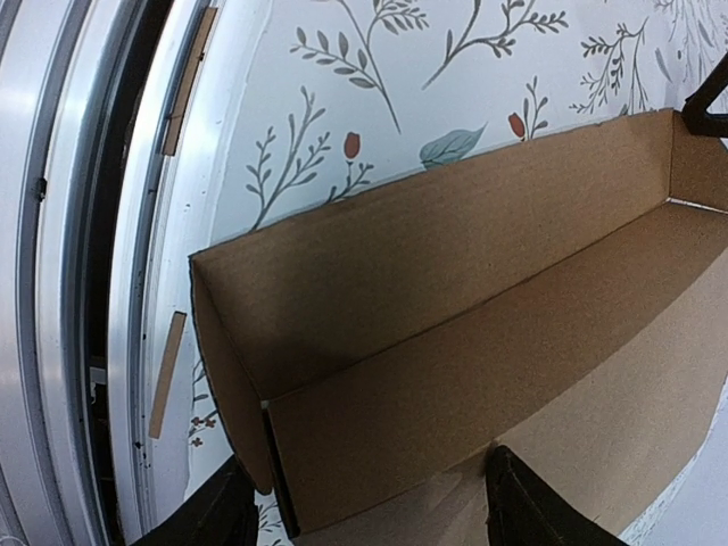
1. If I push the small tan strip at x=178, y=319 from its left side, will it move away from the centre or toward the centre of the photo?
Toward the centre
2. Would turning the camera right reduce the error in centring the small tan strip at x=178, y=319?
No
